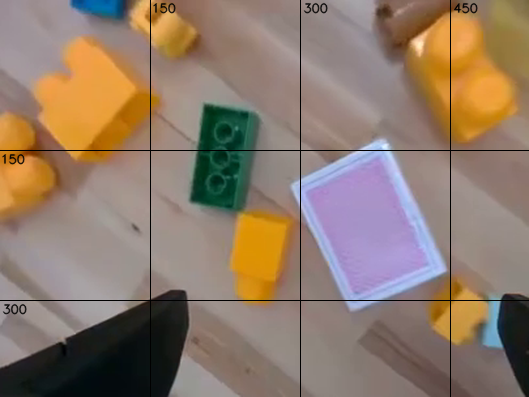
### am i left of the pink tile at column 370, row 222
yes

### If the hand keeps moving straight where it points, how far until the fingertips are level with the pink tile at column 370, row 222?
roughly 15.5 centimeters

